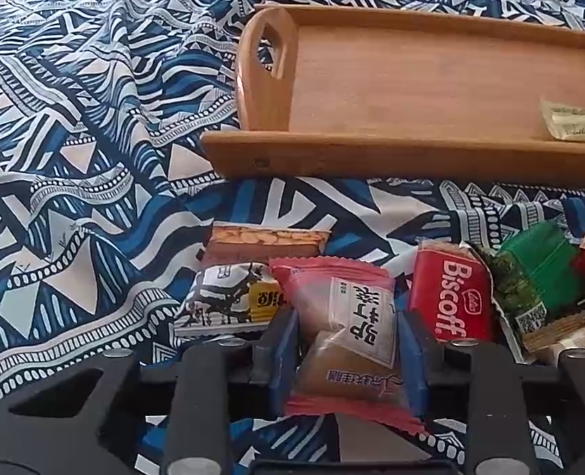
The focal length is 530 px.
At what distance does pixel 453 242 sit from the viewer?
23.6cm

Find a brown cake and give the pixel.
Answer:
(348, 319)

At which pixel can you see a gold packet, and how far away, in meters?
[581, 122], 0.292 meters

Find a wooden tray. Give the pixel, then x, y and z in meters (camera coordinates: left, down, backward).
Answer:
(482, 164), at (-0.099, -0.038, -0.259)

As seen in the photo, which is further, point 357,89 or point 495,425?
point 357,89

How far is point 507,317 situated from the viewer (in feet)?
0.59

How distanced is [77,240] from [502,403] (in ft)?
0.63

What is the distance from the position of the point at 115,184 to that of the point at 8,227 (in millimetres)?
63

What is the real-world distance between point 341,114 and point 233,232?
12.7cm

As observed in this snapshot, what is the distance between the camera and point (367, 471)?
6.3 cm

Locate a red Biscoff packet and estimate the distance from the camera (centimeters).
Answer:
(450,298), 19.6 centimeters

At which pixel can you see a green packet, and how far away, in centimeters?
(538, 273), 18.3 centimeters

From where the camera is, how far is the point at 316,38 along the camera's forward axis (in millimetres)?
424

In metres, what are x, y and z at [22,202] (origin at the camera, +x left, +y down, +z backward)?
(0.140, -0.015, -0.246)

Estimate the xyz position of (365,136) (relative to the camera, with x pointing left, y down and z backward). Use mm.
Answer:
(-36, -51, -258)

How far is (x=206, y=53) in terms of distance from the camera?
37.2cm

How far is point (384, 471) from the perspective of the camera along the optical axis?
0.206 feet

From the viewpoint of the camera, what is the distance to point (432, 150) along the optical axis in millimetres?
257

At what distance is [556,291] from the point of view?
0.18 m

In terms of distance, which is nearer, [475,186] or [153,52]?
[475,186]

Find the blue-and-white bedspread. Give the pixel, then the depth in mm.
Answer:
[3, 171], 263 mm

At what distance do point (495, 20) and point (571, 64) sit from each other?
0.285 feet

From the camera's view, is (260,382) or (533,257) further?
(533,257)
